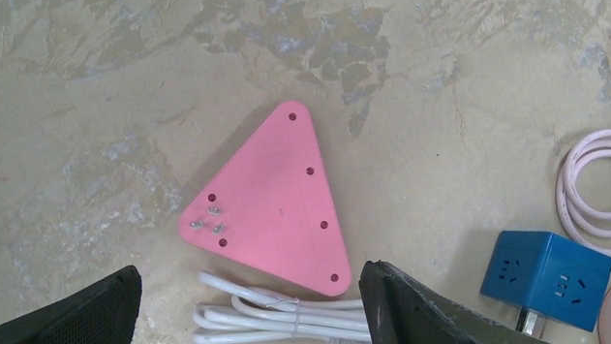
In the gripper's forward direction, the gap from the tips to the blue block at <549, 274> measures 7.8 cm.
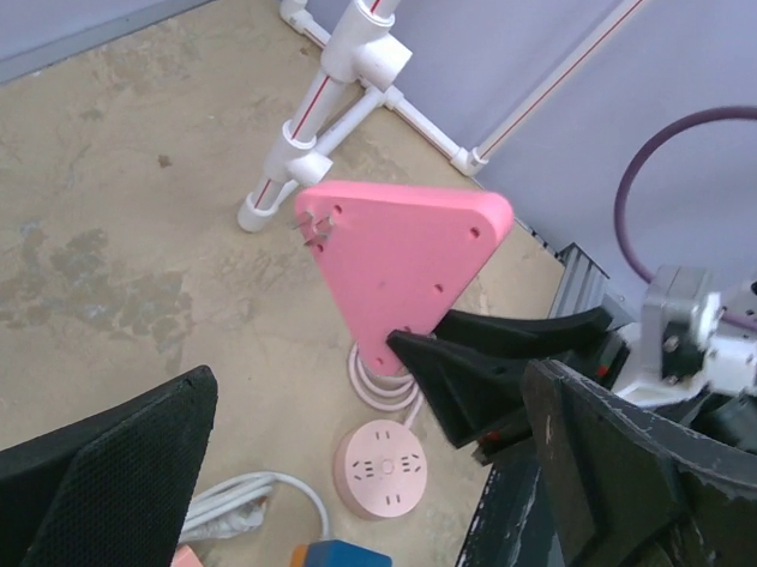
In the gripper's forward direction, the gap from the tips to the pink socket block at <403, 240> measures 13.3 cm.
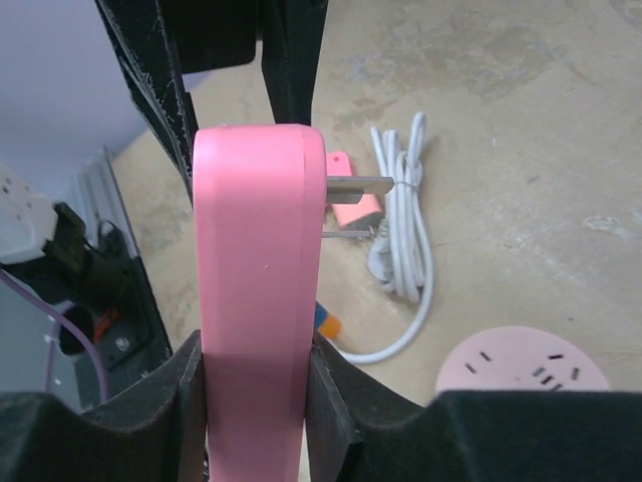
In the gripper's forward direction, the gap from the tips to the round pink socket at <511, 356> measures 6.2 cm.
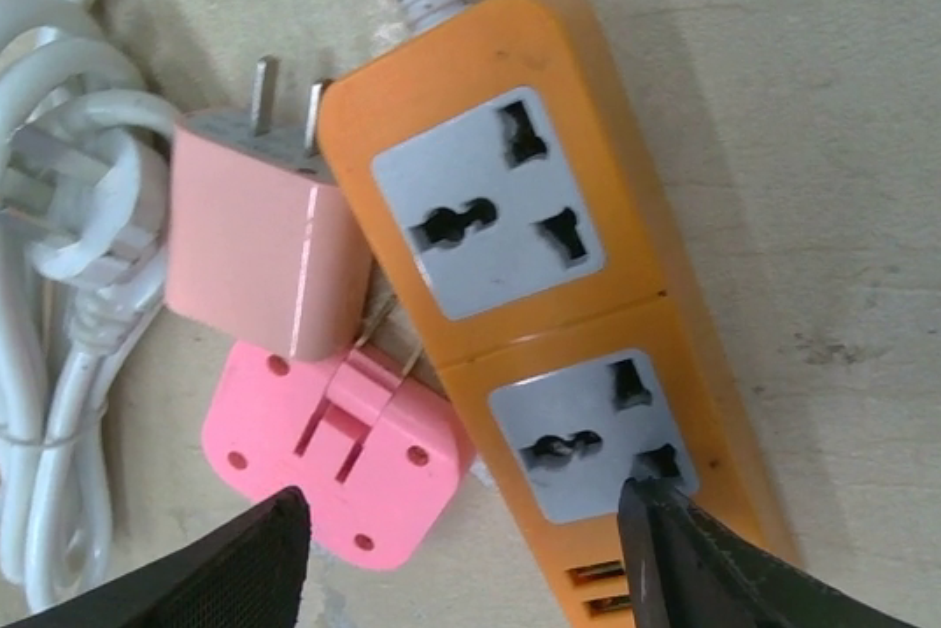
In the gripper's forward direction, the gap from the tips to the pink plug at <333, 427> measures 3.2 cm.
